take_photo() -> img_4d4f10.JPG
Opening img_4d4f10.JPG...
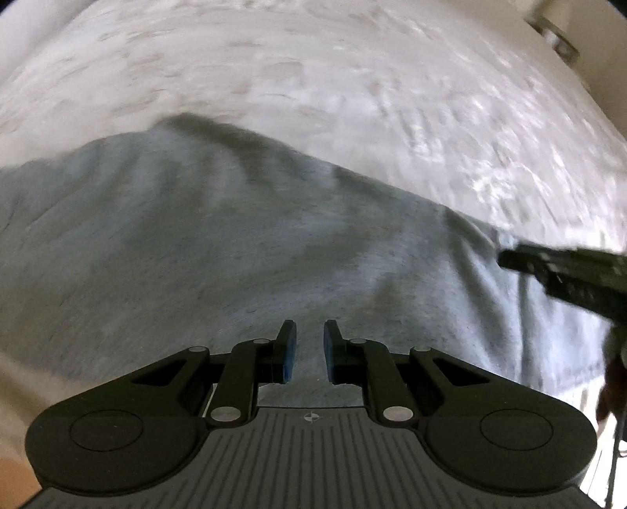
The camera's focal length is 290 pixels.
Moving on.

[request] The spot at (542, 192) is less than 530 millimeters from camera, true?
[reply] yes
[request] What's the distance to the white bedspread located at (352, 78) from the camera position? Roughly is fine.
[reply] about 313 millimeters
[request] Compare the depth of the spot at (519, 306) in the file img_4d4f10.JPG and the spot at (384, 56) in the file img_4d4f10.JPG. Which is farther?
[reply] the spot at (384, 56) in the file img_4d4f10.JPG
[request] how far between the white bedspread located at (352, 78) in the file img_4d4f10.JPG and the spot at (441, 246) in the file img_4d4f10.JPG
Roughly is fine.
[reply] about 236 millimeters
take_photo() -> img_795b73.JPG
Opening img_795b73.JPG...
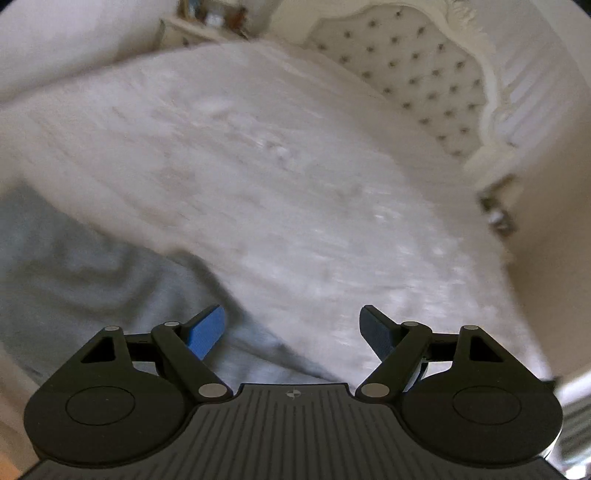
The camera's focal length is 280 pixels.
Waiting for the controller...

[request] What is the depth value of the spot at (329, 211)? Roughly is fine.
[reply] about 586 millimeters
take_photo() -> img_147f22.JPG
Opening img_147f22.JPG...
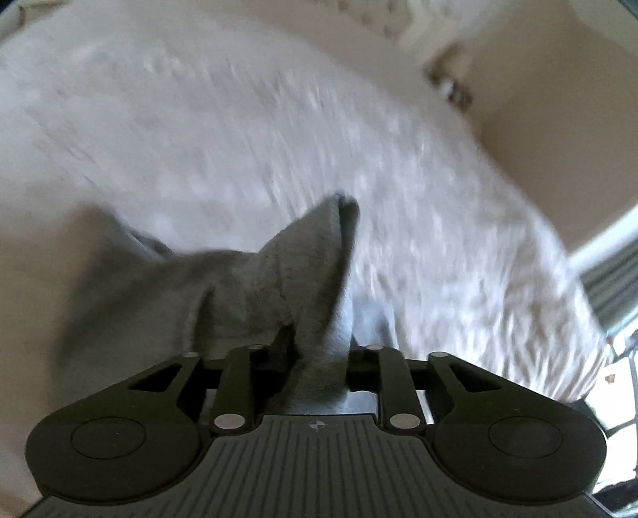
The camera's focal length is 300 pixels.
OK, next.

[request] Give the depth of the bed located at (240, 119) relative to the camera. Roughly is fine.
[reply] about 430 millimeters
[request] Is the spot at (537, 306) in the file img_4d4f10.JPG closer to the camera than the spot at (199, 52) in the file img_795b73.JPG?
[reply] yes
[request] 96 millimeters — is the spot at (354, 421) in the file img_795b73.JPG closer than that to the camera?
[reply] yes
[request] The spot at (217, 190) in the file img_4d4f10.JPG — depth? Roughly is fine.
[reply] about 231 millimeters
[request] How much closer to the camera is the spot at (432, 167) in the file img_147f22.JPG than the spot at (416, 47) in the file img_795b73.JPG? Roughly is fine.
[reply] 481 millimeters
